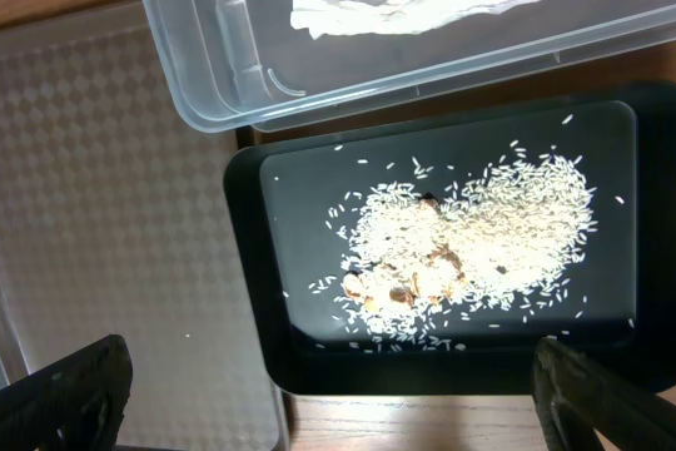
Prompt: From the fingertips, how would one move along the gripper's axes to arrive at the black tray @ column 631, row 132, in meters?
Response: 0.186 m to the right, then 0.020 m up, then 0.177 m forward

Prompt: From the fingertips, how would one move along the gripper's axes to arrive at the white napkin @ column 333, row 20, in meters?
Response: 0.004 m to the right, then 0.081 m up, then 0.202 m forward

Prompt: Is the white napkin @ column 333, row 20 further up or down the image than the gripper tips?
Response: up

